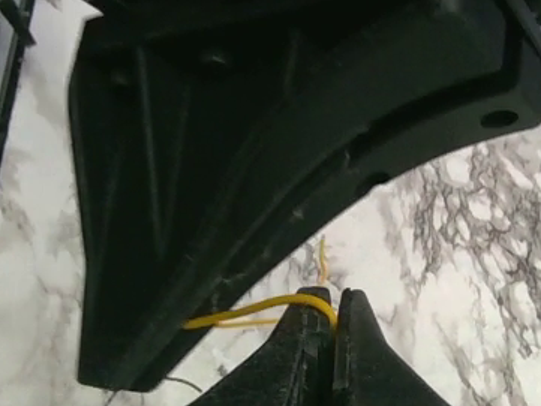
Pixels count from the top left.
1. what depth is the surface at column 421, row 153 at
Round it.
6 inches
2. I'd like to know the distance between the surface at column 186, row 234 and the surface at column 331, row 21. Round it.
2 inches
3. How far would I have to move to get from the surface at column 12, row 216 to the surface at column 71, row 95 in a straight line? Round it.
11 inches
